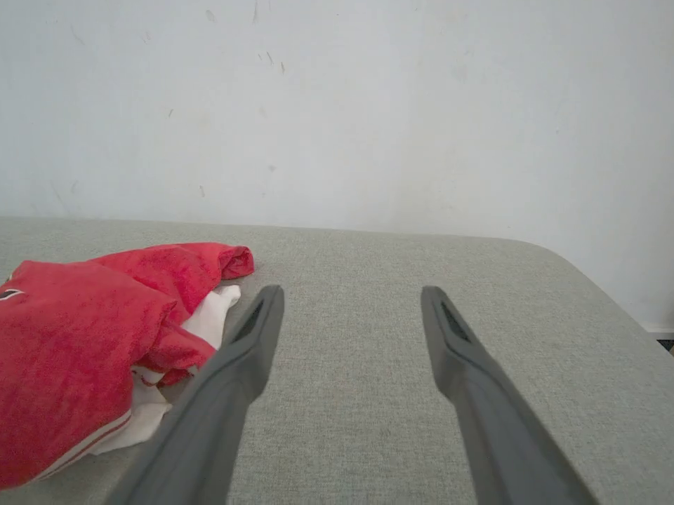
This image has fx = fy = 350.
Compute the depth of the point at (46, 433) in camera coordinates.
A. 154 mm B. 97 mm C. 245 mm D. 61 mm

A. 154 mm

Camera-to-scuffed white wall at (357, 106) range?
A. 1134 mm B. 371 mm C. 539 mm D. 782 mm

C. 539 mm

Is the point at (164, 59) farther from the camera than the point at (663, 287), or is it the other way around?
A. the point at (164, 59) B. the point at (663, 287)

B. the point at (663, 287)

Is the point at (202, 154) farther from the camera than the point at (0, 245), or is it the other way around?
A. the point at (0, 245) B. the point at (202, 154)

B. the point at (202, 154)

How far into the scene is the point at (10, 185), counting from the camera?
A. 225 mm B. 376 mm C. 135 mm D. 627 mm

D. 627 mm

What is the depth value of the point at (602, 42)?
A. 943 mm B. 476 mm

B. 476 mm

